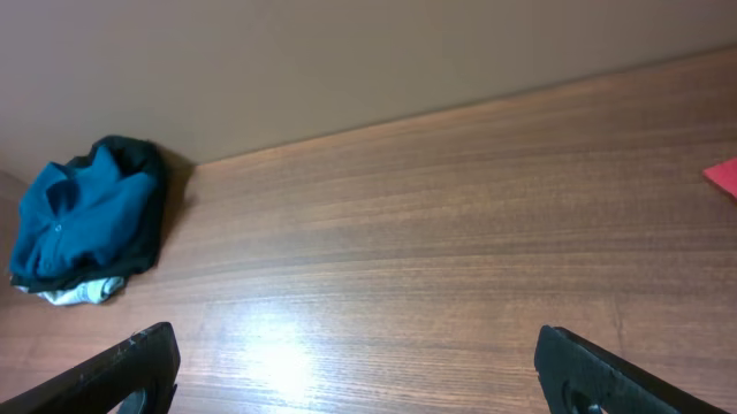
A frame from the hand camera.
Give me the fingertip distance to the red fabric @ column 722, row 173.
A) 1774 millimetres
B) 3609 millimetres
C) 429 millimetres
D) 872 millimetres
C
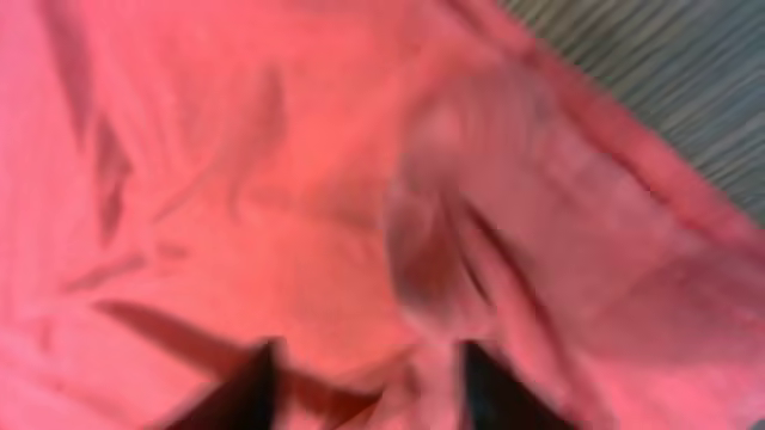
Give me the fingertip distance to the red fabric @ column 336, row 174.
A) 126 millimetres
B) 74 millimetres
B
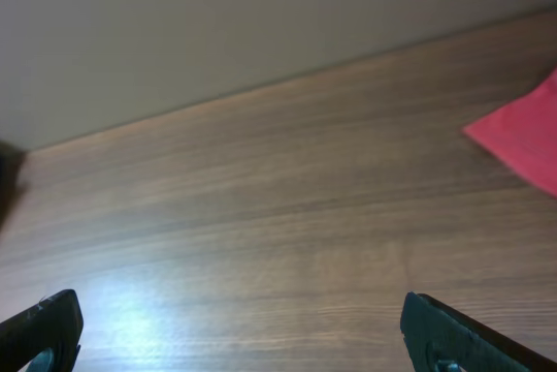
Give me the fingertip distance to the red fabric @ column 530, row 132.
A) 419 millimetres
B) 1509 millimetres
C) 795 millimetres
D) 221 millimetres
A
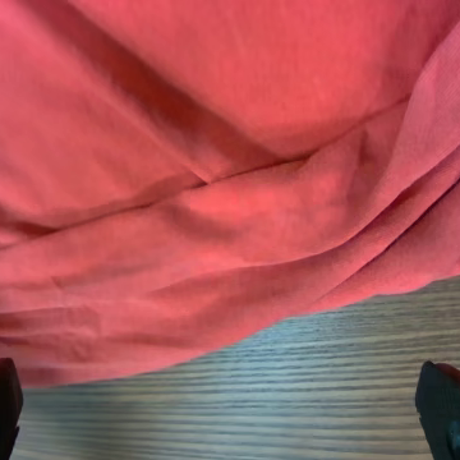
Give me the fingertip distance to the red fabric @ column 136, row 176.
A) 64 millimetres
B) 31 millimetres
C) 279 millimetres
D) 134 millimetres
D
